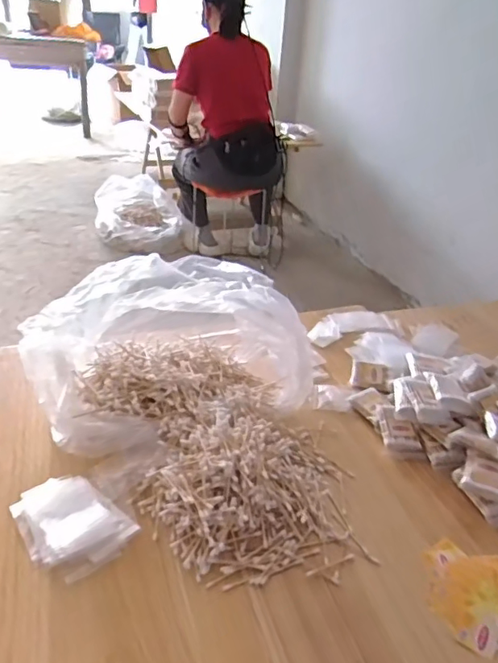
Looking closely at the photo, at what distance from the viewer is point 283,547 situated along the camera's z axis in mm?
661

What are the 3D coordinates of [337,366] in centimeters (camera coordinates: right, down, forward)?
(16.6, 6.6, 100.6)

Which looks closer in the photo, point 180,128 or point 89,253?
point 180,128

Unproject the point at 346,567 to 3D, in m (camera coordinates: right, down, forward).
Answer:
(0.116, 0.283, 0.645)

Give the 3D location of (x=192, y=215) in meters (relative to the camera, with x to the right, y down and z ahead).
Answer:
(-0.261, -0.535, 2.450)

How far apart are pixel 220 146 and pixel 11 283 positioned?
1.03m

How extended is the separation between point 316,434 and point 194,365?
247mm

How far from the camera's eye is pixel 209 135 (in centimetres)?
206.8

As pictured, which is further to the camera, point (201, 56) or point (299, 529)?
point (201, 56)

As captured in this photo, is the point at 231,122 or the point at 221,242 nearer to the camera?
the point at 231,122

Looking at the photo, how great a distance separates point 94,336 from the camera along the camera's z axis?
2.964ft

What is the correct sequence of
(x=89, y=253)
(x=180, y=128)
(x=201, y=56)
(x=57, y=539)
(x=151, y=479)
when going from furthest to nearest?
1. (x=89, y=253)
2. (x=180, y=128)
3. (x=201, y=56)
4. (x=151, y=479)
5. (x=57, y=539)

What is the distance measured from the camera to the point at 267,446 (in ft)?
2.51

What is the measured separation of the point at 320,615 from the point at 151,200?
2.48m

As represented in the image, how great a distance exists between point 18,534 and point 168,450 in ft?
0.71

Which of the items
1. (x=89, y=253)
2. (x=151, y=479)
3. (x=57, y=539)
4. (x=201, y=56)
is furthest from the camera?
(x=89, y=253)

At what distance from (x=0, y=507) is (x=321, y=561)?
413 mm

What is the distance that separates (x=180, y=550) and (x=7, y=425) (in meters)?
0.36

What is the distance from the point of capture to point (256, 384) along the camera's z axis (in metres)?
0.93

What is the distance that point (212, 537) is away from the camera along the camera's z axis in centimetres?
63.8

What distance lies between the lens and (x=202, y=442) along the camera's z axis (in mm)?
726

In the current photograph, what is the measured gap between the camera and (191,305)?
0.84m

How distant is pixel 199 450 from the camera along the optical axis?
732 millimetres
